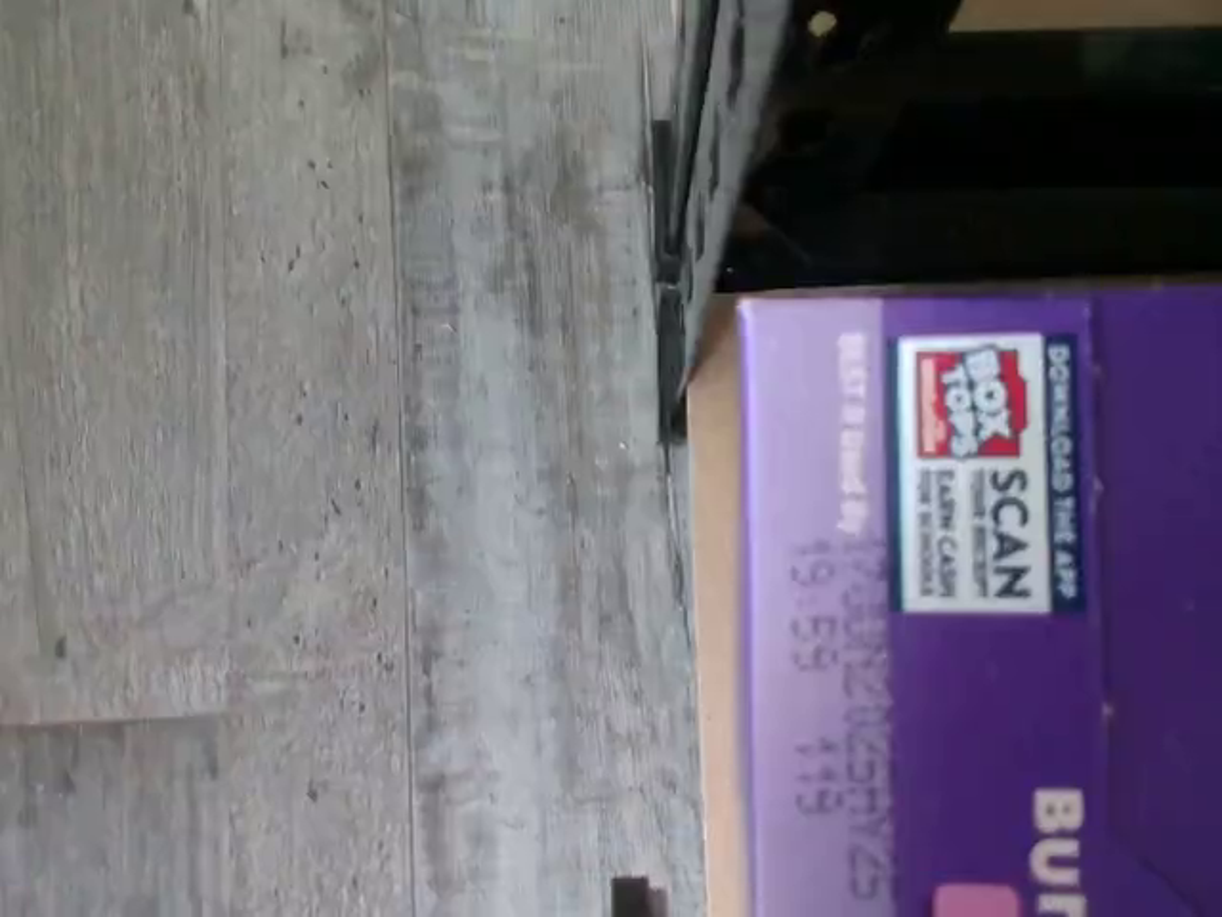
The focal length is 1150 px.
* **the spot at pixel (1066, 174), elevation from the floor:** 14 cm.
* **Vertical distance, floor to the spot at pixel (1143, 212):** 13 cm.
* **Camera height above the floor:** 38 cm.
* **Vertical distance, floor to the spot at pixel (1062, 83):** 15 cm.
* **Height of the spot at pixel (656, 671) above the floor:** 0 cm.
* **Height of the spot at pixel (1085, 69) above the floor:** 15 cm.
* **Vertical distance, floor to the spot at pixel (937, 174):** 14 cm.
